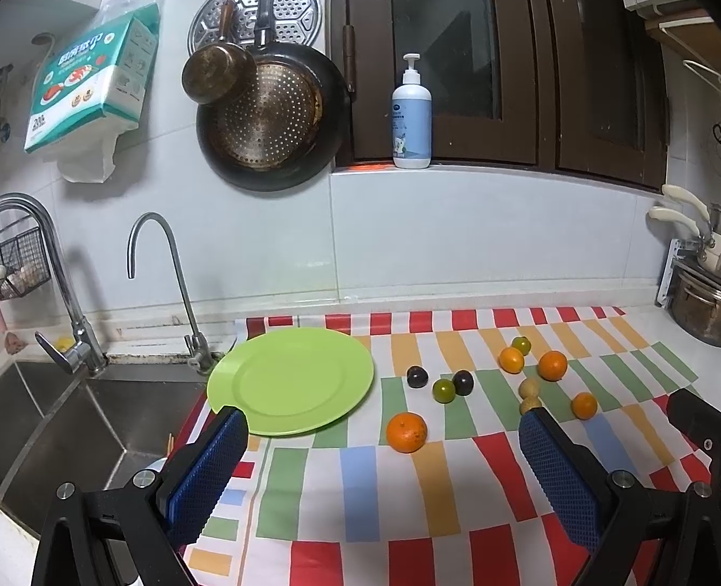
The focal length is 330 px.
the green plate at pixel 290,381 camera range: 41.6 centimeters
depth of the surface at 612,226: 49.3 centimeters
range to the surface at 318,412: 35.0 centimeters
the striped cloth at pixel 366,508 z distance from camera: 24.4 centimeters
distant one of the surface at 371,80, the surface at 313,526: The surface at 371,80
